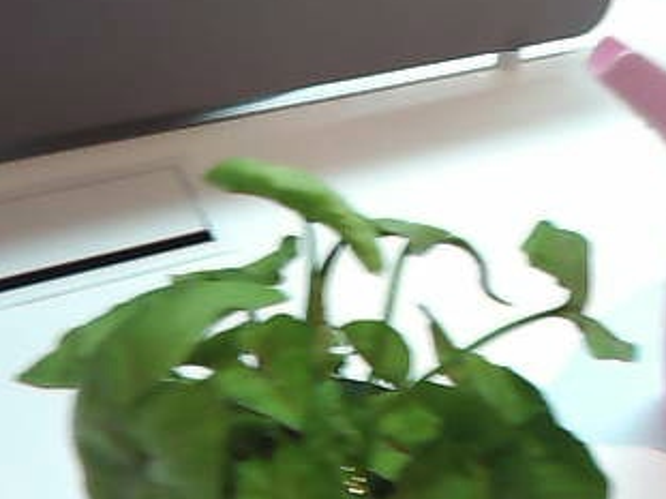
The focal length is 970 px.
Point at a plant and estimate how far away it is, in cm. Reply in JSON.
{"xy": [264, 448], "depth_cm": 28.3}
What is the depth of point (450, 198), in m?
0.729
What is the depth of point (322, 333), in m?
0.312
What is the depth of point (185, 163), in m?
0.730
